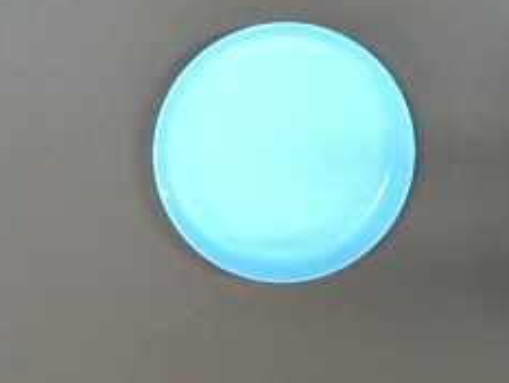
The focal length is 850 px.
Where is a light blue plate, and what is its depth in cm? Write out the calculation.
Pixel: (287, 132)
Endpoints: (154, 152), (413, 152)
Size in the image = 413 - 154 = 259 px
Real size ≈ 18.6 cm
Distance = focal length × real size / size in the image = 850 × 18.6 / 259 = 61.0 cm
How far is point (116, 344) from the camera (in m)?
0.641
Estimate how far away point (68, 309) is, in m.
0.638
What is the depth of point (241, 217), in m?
0.623
